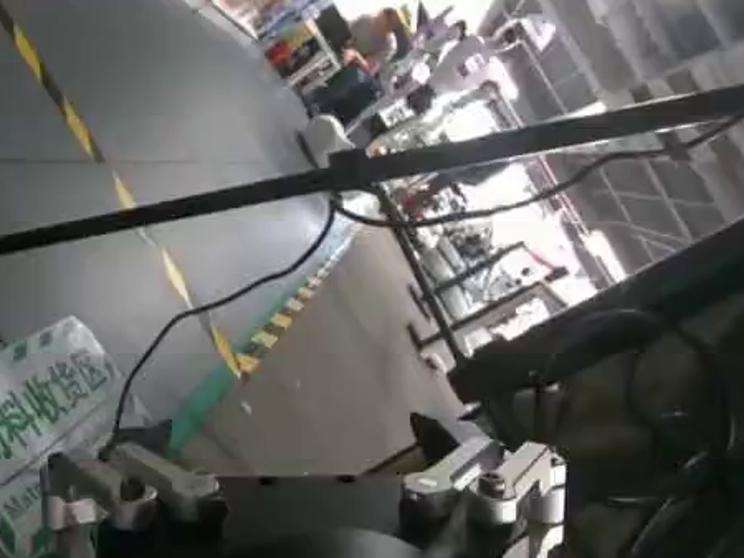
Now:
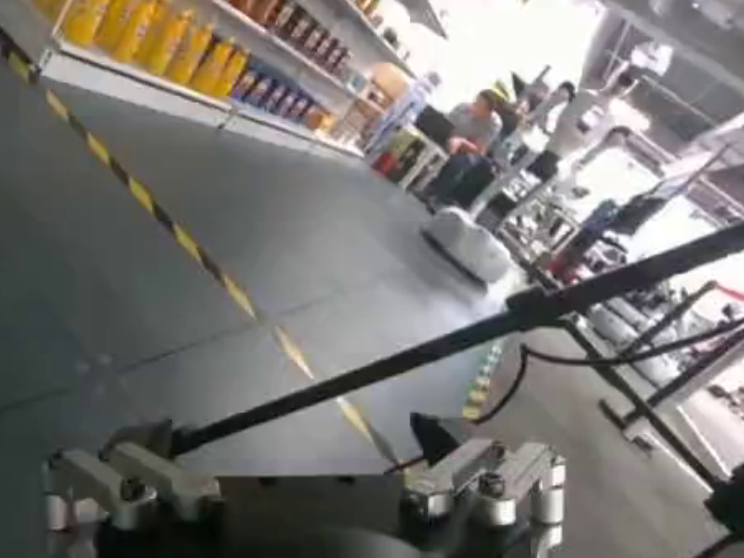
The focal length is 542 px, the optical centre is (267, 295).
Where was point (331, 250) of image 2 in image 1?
[196, 117]
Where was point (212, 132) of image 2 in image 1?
out of view
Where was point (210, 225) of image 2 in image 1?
[62, 44]
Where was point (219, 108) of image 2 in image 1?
out of view
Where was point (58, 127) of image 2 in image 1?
out of view
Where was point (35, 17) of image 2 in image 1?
out of view
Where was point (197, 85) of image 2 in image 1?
out of view
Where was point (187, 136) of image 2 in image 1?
out of view
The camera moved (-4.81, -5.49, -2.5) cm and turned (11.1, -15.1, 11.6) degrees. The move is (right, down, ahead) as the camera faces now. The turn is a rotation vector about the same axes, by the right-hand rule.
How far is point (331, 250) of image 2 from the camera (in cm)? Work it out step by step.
In image 1: (196, 117)
Lens distortion: small
Without the rotation = (196, 117) rotated by (-11.1, 15.1, -11.6) degrees = (317, 231)
Shift in y = 231 - 250 = -19 px
Pixels from centre = 231 - 295 = -64 px
Depth = (focal length * move down - pixels from centre * move ahead) / shift = (542 * (-5.49) - (-64) * (-2.5)) / (-19) = (-2975.58 - 160) / (-19) = -3135.58 / (-19) = 165.0 cm
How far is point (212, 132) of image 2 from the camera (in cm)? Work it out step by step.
In image 1: out of view, so can't triangulate
Depth by eye: about 178.0 cm
